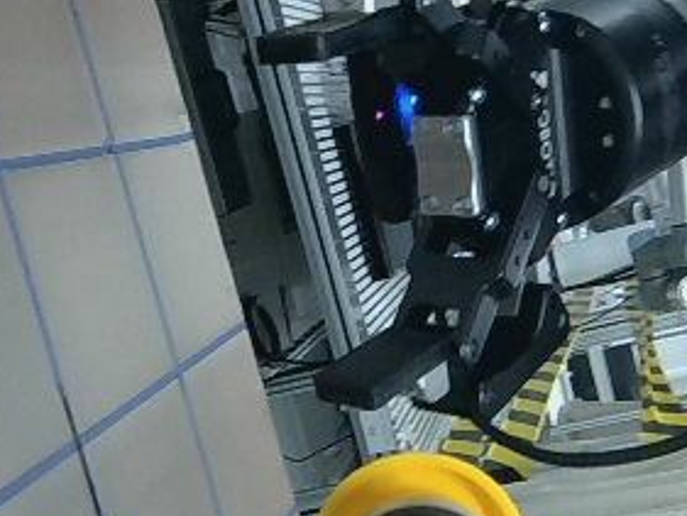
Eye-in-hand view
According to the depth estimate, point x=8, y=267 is 910 millimeters from the camera.
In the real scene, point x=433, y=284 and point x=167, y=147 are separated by 1009 millimeters, point to point.
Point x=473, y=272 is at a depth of 329 millimeters.
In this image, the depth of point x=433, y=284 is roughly 334 millimeters.
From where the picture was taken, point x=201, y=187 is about 1382 millimeters away.
